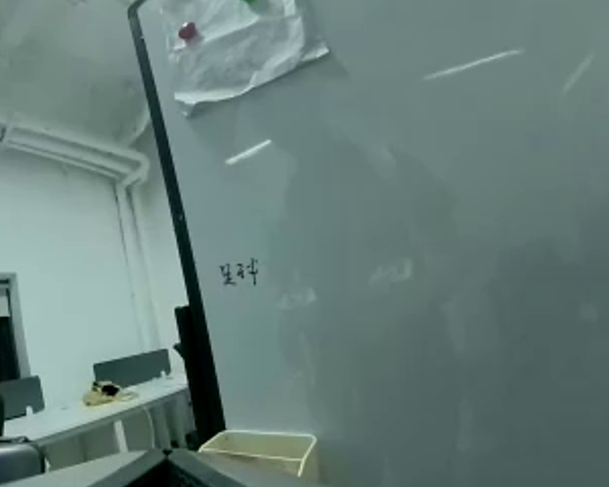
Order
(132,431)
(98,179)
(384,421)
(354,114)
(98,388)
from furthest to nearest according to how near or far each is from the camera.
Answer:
1. (98,179)
2. (132,431)
3. (98,388)
4. (354,114)
5. (384,421)

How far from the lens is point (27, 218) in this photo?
1689 mm

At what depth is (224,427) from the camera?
12.91 inches

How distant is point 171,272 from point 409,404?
8.406 ft

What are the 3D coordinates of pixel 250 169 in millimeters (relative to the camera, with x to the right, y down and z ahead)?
(-58, -86, 358)

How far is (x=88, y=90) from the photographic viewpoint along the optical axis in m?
2.298

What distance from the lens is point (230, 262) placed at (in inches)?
13.90

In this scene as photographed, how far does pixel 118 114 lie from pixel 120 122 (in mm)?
115

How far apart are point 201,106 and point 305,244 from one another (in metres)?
0.229

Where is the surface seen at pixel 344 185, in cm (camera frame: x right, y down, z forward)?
(4.0, -5.7, 32.8)

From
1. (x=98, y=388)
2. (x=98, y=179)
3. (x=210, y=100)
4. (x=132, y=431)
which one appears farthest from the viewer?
(x=98, y=179)

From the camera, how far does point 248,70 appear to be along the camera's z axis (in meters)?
0.371

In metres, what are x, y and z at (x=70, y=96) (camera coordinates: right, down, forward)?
(-1.969, -1.508, 2.226)

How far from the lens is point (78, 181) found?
2.221 metres

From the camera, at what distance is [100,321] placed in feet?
6.548

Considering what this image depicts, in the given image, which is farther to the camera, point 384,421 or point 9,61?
point 9,61

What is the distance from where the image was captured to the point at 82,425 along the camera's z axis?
3.620 ft

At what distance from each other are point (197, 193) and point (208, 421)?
290 mm

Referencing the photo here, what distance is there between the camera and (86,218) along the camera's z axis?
219.8 centimetres

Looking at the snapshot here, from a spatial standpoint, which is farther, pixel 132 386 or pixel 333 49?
pixel 132 386

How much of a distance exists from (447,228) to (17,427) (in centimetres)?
196.1

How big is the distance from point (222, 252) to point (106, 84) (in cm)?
299.3

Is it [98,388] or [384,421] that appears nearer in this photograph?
[384,421]
